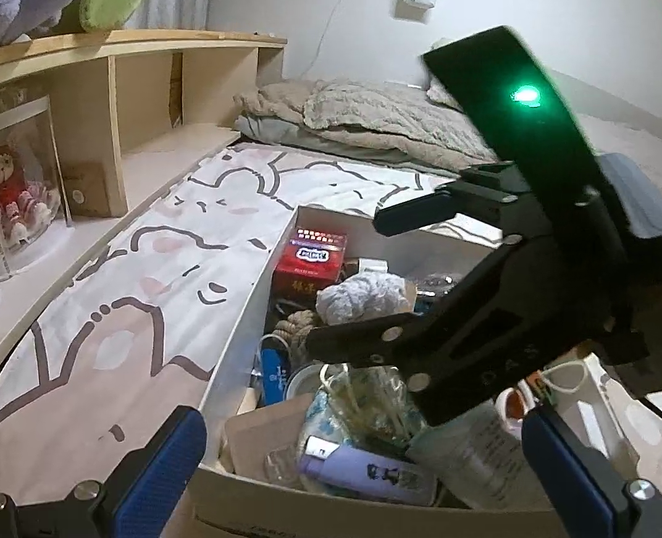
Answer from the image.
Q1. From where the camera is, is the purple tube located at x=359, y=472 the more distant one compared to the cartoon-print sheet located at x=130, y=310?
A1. No.

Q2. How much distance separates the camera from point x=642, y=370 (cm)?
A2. 14.5 cm.

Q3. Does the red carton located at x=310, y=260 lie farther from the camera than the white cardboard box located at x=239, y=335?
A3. Yes.

